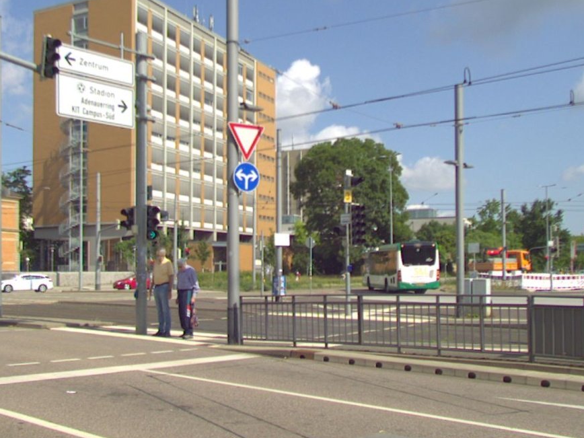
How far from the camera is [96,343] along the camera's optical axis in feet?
44.5

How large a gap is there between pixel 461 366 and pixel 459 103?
13537 millimetres

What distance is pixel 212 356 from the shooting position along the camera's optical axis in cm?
1172

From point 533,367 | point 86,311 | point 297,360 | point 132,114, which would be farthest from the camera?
point 86,311

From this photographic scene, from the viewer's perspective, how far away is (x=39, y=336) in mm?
15149

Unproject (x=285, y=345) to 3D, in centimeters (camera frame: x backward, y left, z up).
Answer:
(-1340, 15, -248)

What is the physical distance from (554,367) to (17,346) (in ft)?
31.1

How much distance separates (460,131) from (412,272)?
19.5 metres

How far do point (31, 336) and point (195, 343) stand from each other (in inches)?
163

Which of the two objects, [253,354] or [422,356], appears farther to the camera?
[253,354]

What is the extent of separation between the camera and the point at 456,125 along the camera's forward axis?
72.5ft

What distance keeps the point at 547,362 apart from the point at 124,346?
7.63 m

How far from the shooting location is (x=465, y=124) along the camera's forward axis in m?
21.9

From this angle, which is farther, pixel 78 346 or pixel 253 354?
pixel 78 346

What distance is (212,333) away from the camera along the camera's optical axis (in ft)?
57.6

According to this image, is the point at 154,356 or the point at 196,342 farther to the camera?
the point at 196,342

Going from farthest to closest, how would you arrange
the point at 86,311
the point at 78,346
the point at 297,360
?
the point at 86,311, the point at 78,346, the point at 297,360

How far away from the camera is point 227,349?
12.8 m

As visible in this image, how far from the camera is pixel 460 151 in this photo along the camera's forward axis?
22.0m

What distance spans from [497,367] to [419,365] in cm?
110

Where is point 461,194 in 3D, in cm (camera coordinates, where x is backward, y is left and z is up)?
(-2189, -530, 72)

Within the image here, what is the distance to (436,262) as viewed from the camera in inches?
1612

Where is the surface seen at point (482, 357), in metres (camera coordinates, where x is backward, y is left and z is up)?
(-10.40, -2.86, -2.06)
